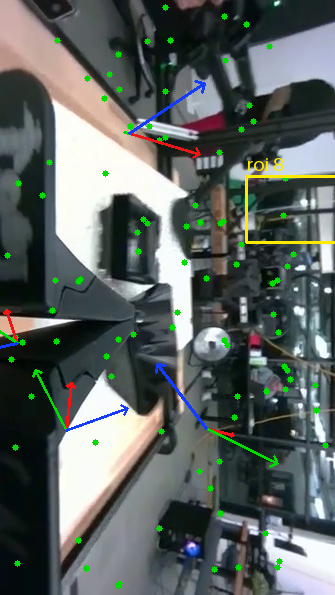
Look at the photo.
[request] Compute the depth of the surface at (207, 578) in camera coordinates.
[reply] 276 centimeters from the camera.
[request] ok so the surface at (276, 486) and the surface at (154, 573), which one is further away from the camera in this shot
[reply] The surface at (276, 486) is the farther one.
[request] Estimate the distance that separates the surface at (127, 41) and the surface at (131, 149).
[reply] Somewhere around 232 centimeters.
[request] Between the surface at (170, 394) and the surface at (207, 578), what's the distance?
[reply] approx 306 centimeters
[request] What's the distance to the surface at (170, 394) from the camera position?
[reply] It's about 81 centimeters away.
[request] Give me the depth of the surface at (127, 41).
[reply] Looks like 227 centimeters.
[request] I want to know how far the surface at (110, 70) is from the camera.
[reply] It's about 206 centimeters away.
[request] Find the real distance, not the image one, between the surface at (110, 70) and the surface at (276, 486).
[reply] It comes to 523 centimeters.
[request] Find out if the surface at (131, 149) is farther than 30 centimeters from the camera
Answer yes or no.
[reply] yes
